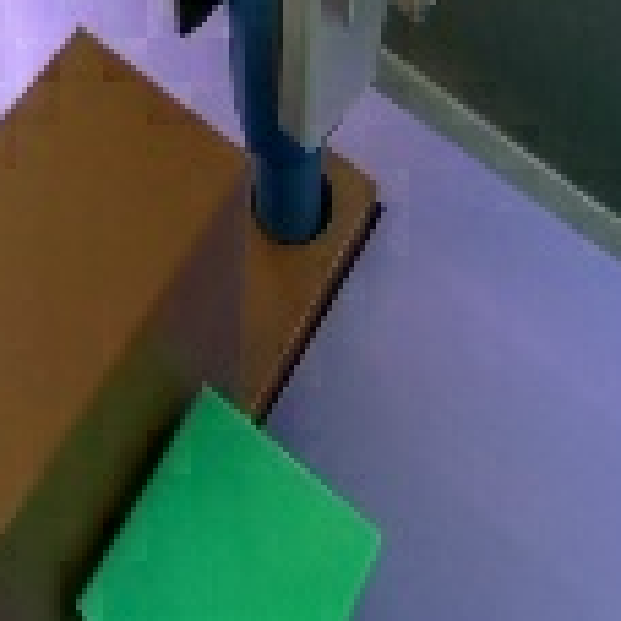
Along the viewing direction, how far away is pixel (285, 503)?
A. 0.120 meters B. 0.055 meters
A
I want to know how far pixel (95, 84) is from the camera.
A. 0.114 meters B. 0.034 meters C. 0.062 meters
A
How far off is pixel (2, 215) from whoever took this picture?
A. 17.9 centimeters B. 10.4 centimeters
B
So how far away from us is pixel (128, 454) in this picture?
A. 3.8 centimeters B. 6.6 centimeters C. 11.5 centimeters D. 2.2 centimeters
C
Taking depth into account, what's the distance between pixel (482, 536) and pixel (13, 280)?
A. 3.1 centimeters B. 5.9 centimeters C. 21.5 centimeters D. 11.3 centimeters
D
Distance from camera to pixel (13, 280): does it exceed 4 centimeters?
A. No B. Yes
B
